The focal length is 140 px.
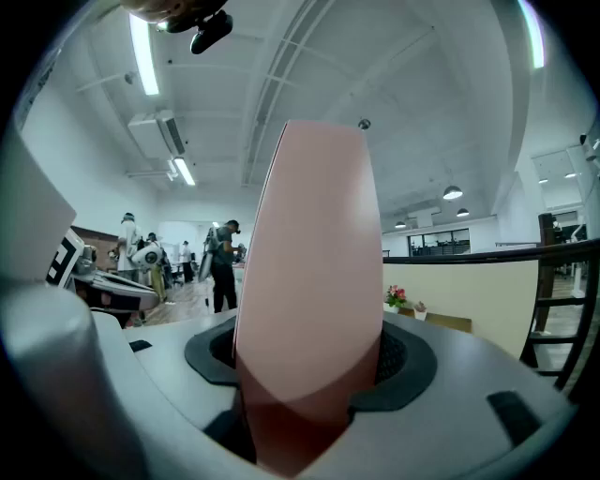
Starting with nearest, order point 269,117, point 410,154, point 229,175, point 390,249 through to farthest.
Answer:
point 269,117
point 410,154
point 229,175
point 390,249

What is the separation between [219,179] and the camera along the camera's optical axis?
3974mm

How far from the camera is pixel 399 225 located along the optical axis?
568.6cm

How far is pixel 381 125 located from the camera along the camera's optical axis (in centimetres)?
218.8

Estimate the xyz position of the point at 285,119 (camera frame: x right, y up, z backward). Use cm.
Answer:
(-38.1, 224.4, -220.6)

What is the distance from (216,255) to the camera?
6.225ft

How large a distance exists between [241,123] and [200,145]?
1208mm

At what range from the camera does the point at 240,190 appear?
4.438 metres

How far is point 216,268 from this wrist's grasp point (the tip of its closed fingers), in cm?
225.9

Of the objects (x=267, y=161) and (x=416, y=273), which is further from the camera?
(x=267, y=161)

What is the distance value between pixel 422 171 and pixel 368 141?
2.157 meters

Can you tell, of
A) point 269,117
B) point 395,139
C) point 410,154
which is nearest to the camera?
point 269,117

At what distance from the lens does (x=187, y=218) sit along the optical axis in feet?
12.454

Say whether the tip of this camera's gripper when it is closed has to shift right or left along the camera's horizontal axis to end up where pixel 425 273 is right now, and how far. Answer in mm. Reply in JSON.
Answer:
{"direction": "right", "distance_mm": 613}

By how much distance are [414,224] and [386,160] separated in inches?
142.67

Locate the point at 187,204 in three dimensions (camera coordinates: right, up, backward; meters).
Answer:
(-3.899, 1.086, -3.790)

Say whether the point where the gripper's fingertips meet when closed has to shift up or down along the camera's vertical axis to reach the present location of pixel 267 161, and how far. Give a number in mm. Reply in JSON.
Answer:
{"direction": "up", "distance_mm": 2109}

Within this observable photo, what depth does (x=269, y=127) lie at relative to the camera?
7.687 ft

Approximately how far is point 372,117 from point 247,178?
3.709m

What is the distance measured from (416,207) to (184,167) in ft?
25.726

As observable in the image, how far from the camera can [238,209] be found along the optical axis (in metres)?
4.459

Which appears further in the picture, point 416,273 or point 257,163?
point 257,163

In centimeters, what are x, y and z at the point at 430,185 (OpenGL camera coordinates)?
(431.7, 182.0, -376.0)

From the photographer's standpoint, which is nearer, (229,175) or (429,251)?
(229,175)

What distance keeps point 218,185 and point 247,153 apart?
2.219 m

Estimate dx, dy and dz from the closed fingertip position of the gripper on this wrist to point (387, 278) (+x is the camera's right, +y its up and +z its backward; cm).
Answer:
(50.5, -19.7, -66.5)

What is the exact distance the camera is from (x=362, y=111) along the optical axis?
1932mm
